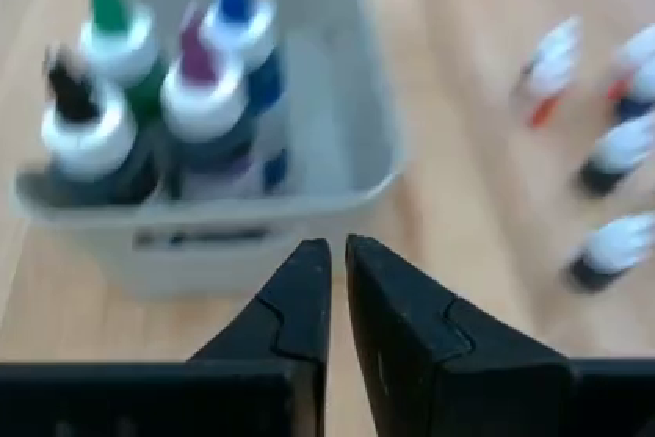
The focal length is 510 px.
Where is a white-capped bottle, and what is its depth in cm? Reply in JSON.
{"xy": [621, 152], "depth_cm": 23.6}
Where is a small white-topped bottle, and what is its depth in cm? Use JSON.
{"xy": [618, 246], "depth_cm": 20.3}
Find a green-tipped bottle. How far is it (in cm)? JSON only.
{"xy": [119, 44], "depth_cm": 18.9}
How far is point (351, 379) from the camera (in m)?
0.21
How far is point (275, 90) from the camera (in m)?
0.21
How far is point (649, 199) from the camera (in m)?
0.26
